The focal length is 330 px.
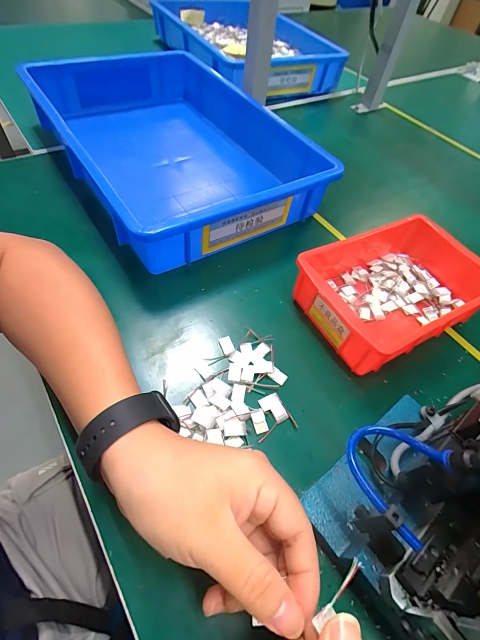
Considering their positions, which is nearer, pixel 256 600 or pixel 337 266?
pixel 256 600

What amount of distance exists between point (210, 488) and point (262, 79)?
2.073ft

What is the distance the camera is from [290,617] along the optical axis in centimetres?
16.4

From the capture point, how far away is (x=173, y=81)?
2.029 ft

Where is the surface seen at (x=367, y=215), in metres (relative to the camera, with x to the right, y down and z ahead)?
(0.201, -0.166, 0.519)

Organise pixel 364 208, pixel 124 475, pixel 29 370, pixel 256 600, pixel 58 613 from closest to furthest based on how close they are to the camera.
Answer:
pixel 256 600, pixel 124 475, pixel 58 613, pixel 364 208, pixel 29 370

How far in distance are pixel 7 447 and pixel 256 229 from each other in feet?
3.597

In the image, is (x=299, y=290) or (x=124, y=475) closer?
(x=124, y=475)

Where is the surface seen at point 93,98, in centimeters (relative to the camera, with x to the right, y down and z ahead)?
(-24.0, -36.2, 53.9)

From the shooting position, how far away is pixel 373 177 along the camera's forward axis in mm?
569

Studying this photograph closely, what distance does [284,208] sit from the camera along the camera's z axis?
417 millimetres

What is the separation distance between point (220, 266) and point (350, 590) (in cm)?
32.5

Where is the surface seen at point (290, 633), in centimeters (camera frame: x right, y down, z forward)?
(2.5, 15.5, 16.3)

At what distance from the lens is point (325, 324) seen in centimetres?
34.7

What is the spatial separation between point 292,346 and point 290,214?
7.53 inches

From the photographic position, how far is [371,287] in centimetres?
39.6

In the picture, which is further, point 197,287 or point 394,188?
point 394,188

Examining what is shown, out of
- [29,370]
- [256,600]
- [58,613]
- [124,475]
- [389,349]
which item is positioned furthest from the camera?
[29,370]

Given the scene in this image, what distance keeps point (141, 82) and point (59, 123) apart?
0.241 m

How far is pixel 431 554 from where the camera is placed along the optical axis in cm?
19.8

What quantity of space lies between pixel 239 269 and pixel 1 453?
3.520ft

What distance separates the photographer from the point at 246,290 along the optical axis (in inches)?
15.08

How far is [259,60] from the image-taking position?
0.541 m
